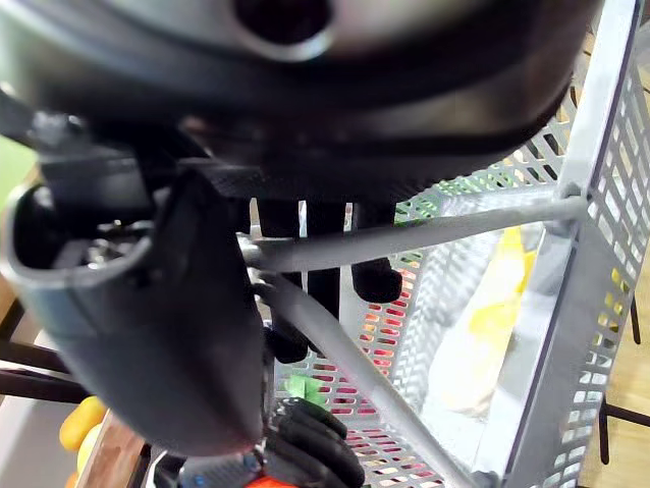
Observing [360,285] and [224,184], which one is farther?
[360,285]

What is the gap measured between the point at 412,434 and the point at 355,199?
10.0 cm

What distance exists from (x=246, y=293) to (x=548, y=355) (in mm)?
160

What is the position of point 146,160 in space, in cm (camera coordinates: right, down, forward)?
(-2.6, -1.2, 4.5)

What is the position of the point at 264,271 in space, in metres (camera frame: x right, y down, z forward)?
(-0.018, 0.008, 0.089)

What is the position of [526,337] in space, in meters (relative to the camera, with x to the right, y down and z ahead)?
(0.102, 0.048, 0.154)

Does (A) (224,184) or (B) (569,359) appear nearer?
(A) (224,184)

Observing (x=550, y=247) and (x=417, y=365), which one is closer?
(x=550, y=247)

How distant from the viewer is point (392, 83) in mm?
42

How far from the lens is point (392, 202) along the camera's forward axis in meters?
0.075

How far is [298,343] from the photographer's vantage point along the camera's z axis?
118 mm

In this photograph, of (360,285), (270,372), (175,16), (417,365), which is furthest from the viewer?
(417,365)

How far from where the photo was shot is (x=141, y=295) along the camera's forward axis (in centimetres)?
4.4

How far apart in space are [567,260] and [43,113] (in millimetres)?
192

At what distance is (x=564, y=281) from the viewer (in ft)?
0.489

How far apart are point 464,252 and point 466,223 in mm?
258

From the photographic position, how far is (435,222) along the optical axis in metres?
0.106

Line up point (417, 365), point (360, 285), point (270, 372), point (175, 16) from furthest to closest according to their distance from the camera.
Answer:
1. point (417, 365)
2. point (360, 285)
3. point (270, 372)
4. point (175, 16)

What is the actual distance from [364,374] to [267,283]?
1.99 inches

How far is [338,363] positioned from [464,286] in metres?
0.274

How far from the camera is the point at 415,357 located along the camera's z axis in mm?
358

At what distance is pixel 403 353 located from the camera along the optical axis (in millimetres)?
365

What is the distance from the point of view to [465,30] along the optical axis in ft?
0.127
